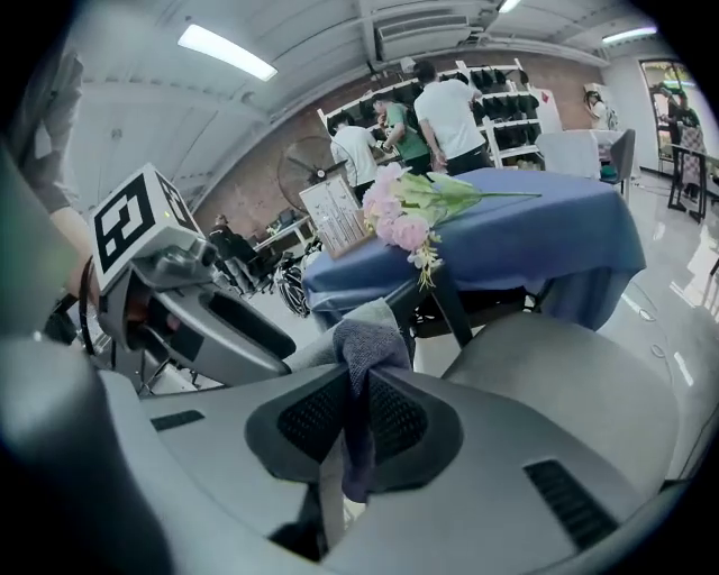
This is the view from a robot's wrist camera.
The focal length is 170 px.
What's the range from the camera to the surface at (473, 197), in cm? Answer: 21.4 cm
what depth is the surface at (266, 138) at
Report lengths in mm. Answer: 2389 mm
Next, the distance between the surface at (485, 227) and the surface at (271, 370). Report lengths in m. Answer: 0.271 m
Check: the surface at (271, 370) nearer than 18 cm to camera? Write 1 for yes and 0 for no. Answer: 1
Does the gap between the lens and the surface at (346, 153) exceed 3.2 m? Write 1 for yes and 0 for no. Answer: 0
